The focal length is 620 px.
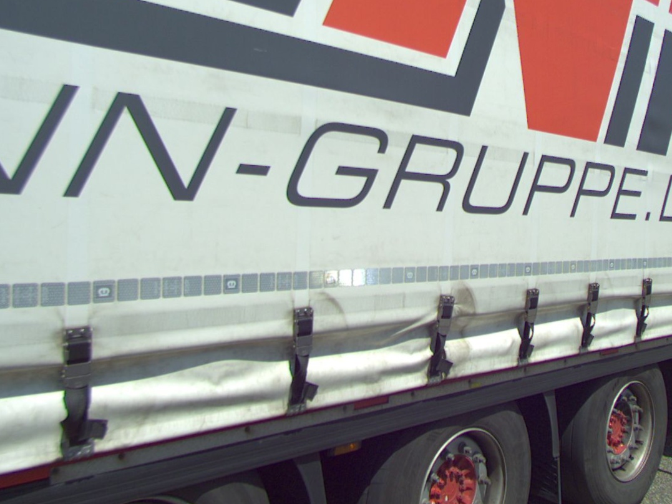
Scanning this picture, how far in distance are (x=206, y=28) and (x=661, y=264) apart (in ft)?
8.52

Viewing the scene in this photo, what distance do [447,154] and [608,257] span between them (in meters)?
1.23

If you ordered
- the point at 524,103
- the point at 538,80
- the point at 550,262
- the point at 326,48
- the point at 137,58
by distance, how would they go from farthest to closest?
the point at 550,262 > the point at 538,80 > the point at 524,103 > the point at 326,48 > the point at 137,58

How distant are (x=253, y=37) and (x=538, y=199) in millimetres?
1419

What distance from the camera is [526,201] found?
7.42ft

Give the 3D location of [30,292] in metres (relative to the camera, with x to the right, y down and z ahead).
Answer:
(-0.64, 0.08, 1.38)

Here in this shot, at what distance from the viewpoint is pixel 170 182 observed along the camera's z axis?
61.8 inches

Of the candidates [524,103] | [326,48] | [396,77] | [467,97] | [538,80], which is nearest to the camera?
[326,48]

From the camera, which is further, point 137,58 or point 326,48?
point 326,48

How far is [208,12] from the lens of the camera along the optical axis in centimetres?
149

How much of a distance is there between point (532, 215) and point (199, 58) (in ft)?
4.63

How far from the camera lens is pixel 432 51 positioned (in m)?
1.81

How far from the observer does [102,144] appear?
1.48 meters

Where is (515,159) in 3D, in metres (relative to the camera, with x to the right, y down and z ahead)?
(0.71, -0.35, 2.38)

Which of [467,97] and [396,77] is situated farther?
[467,97]

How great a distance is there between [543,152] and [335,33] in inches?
47.7

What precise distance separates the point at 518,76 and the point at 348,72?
784 millimetres

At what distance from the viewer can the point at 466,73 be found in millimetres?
1958

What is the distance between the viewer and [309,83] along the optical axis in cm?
171

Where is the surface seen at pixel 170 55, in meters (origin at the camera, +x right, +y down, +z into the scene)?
(-0.39, -0.45, 1.50)

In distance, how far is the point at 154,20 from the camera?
4.89 ft

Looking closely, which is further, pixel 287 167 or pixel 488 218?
pixel 488 218

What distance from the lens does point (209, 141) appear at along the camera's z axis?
60.8 inches
